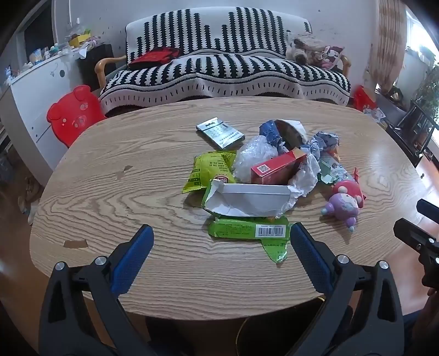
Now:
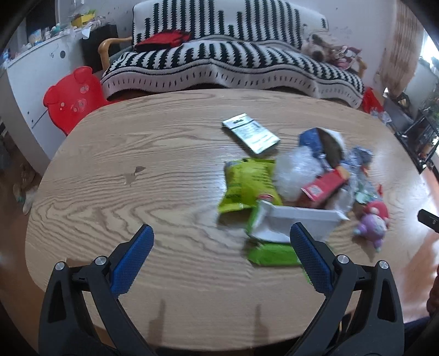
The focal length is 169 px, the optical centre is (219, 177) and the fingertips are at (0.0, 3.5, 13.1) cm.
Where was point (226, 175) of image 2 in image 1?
[194, 166]
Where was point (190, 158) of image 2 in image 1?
[168, 157]
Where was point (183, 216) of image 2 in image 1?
[158, 200]
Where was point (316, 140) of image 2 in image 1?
[273, 130]
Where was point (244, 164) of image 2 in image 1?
[206, 154]
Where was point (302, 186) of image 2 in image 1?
[252, 166]
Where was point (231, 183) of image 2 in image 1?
[194, 169]
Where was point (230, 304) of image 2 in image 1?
[190, 272]
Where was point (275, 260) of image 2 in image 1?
[231, 233]
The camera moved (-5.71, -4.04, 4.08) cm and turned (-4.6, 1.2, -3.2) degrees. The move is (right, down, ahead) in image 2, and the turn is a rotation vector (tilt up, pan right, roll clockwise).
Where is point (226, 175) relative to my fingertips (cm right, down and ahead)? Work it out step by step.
Match in image 1: (194, 166)
Lens distortion: small
With the camera's turn undone = (194, 166) rotated by (4.6, -1.2, 3.2) degrees = (191, 151)
Disparity in x = 191 − 226 = -35 px
Pixels from centre = 191 − 219 = -28 px
Depth = (focal length × move right − pixels from centre × move ahead) ÷ disparity = (169 × (-5.71) − (-28) × 4.08) ÷ (-35) = (-964.99 − (-114.24)) ÷ (-35) = -850.75 ÷ (-35) = 24.3 cm
Right of the camera = (x − centre x) × depth ÷ focal length = (226 − 219) × 24.3 ÷ 169 = 1.0 cm
Down from the camera = (y − centre y) × depth ÷ focal length = (175 − 177) × 24.3 ÷ 169 = -0.3 cm
Offset = (right, down, depth) − fingertips = (1.0, -0.3, 24.3) − (0.0, 3.5, 13.1) = (1.0, -3.8, 11.2) cm
Between the fingers? no
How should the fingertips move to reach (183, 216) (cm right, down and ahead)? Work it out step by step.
Match in image 1: (158, 200)
Lens distortion: small
With the camera's turn undone = (158, 200) rotated by (4.6, -1.2, 3.2) degrees = (154, 183)
Disparity in y = 183 − 216 = -33 px
Pixels from centre = 183 − 177 = 6 px
Depth = (focal length × move down − pixels from centre × move ahead) ÷ disparity = (169 × (-4.04) − 6 × 4.08) ÷ (-33) = (-682.76 − 24.48) ÷ (-33) = -707.24 ÷ (-33) = 21.4 cm
Right of the camera ≈ -4.9 cm
Down from the camera ≈ 5.1 cm
Offset = (right, down, depth) − fingertips = (-4.9, 5.1, 21.4) − (0.0, 3.5, 13.1) = (-4.9, 1.6, 8.3) cm
Between the fingers? no
